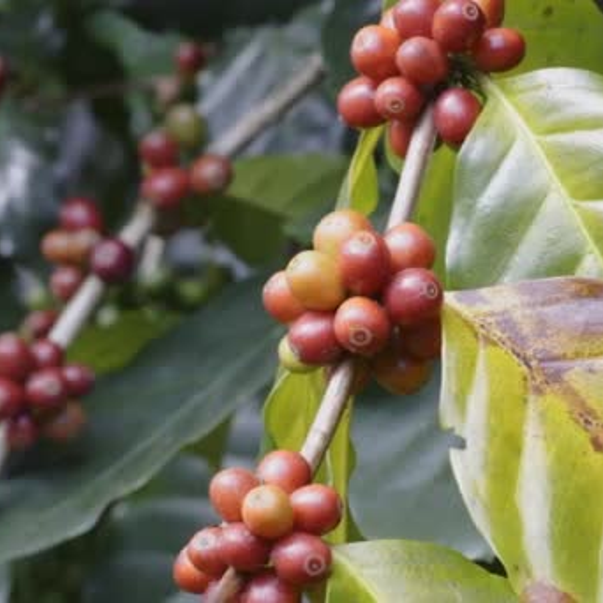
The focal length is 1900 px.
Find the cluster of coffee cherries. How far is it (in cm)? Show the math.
Position in the image: (360, 302)
Endpoints: (288, 265), (441, 342)
Apparent span = sqrt((441 - 288)^2 + (342 - 265)^2) = 171 px
Actual span: about 3.7 cm
Depth = focal length * actual span / apparent span = 1900 * 3.7 / 171 = 41.1 cm
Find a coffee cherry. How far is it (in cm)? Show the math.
Position in the image: (364, 263)
Endpoints: (364, 231), (365, 295)
Apparent span = sqrt((365 - 364)^2 + (295 - 231)^2) = 64 px
Actual span: about 1.4 cm
Depth = focal length * actual span / apparent span = 1900 * 1.4 / 64 = 41.6 cm
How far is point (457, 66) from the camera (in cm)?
45.9
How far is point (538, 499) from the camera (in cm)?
38.7
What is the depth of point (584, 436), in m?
0.39
